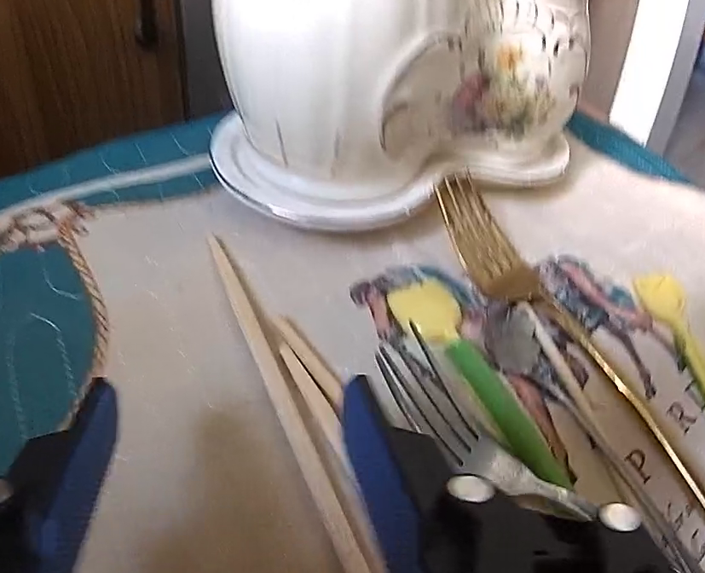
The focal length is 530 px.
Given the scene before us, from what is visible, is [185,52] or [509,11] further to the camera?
[185,52]

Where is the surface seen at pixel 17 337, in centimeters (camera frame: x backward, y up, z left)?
(-15.3, -1.9, 11.4)

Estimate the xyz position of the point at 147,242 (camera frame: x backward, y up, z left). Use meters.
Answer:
(-0.195, 0.017, 0.080)

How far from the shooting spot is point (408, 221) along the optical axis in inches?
8.99

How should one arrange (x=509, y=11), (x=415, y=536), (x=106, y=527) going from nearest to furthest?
(x=415, y=536), (x=106, y=527), (x=509, y=11)

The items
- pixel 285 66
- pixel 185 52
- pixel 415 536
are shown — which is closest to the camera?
pixel 415 536

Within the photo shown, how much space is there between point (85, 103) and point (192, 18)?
0.11m

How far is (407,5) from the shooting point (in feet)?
0.46

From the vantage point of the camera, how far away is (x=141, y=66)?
0.36 m

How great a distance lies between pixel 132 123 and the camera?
388 mm

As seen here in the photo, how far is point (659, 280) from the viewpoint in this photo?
21.8 centimetres

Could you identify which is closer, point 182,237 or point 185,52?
point 182,237

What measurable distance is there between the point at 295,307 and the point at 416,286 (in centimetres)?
4.7

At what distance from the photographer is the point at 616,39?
0.94 meters

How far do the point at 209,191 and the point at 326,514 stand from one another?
0.486ft

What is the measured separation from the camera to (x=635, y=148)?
12.38 inches

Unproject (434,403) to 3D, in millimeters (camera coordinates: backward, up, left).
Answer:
(-154, -35, -25)

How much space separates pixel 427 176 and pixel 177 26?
268mm

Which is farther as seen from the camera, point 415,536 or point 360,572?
point 360,572

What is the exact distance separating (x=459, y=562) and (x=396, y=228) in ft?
0.55

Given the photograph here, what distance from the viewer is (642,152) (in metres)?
0.31

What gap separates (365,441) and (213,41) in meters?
0.39

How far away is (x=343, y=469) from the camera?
0.485ft
